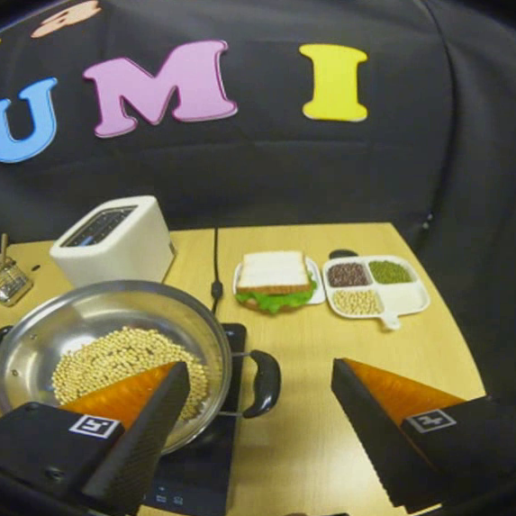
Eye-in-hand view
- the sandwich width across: 10.6 centimeters
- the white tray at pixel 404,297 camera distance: 34.7 centimeters
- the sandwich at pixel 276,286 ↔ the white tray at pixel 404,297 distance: 18.8 centimeters
